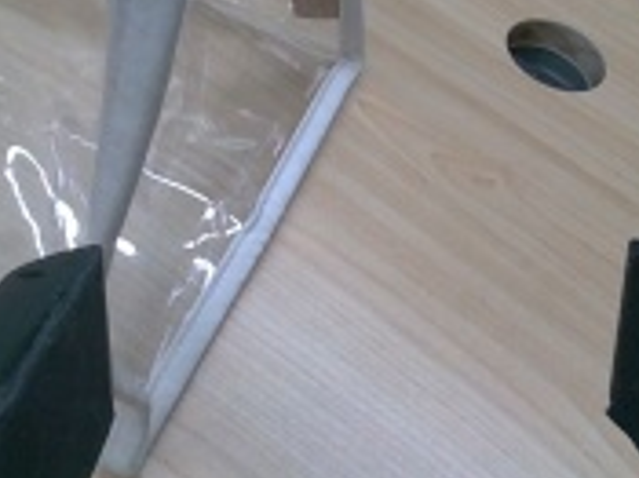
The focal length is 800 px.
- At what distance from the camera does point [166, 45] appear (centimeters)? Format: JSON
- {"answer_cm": 10.9}
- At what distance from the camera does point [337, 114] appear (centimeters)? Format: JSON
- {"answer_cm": 32.6}
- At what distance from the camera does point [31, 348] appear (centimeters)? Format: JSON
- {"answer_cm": 7.3}
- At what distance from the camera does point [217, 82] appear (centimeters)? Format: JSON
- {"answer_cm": 32.0}
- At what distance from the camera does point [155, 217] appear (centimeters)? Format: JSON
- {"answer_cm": 27.8}
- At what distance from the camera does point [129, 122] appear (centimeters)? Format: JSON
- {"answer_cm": 11.7}
